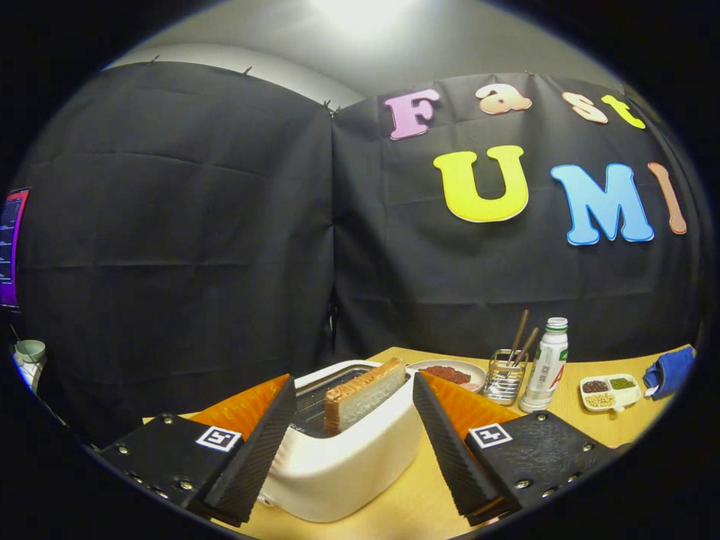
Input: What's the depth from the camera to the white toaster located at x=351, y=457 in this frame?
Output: about 10.7 centimetres
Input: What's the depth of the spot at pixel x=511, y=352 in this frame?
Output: about 38.1 centimetres
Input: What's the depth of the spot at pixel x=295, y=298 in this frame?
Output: about 84.7 centimetres
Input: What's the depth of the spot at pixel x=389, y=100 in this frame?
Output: about 91.2 centimetres
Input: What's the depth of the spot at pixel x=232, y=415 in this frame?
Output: about 8.2 centimetres
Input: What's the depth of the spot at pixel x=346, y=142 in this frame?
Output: about 102.6 centimetres
